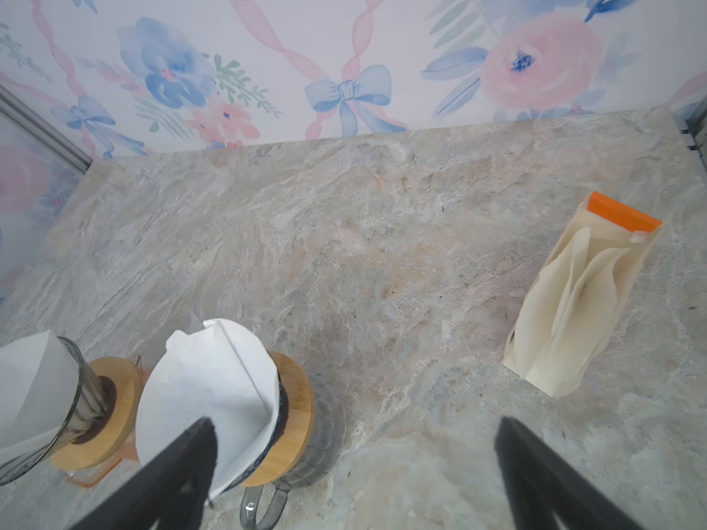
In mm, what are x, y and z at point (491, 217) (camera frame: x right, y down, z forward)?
(190, -61, 408)

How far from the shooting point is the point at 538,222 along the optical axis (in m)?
0.389

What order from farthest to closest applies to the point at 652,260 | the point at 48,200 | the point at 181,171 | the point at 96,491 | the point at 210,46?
1. the point at 48,200
2. the point at 181,171
3. the point at 210,46
4. the point at 96,491
5. the point at 652,260

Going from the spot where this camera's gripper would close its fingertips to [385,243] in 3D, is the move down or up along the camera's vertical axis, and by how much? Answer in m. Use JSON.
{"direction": "up", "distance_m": 0.080}

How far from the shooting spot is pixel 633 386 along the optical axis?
29.0 centimetres

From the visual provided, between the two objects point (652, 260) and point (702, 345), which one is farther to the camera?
point (652, 260)

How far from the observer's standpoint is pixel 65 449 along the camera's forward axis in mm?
294

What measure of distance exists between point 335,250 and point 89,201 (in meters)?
0.587

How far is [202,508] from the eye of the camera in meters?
0.085

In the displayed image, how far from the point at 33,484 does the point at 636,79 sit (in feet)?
3.112

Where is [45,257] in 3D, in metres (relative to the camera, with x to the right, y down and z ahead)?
(-0.609, -0.015, 0.595)

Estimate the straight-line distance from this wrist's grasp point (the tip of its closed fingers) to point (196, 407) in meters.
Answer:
0.168

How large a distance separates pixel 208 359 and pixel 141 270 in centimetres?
40.4

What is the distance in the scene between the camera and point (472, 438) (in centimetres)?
30.3

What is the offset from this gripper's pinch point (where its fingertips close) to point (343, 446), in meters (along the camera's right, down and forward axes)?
(-0.010, 0.137, 0.233)

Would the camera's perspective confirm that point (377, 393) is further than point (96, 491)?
No

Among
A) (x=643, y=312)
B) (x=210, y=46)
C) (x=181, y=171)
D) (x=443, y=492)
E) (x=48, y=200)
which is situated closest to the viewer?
(x=443, y=492)

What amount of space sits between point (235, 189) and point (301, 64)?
23.0cm

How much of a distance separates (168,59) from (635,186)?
2.322 feet

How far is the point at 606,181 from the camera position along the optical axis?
39.1 cm

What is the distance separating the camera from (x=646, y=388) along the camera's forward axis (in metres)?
0.287

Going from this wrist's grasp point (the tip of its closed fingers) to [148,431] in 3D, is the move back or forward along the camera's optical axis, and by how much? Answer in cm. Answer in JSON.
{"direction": "forward", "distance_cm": 10.3}

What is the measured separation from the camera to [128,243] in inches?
21.94

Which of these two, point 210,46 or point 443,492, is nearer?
point 443,492

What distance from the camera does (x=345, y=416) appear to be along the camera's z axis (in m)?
0.340

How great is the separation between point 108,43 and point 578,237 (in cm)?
70.1

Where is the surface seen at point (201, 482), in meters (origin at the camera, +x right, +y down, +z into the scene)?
(-0.043, 0.058, 0.085)
